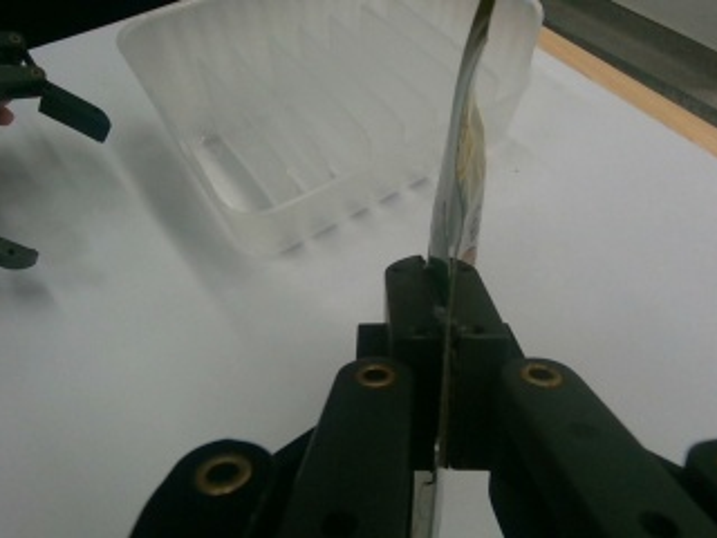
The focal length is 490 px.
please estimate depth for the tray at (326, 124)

14.1 in from the camera.

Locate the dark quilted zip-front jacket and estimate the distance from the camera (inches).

I can't see the dark quilted zip-front jacket here.

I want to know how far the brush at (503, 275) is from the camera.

There isn't a brush in this view.

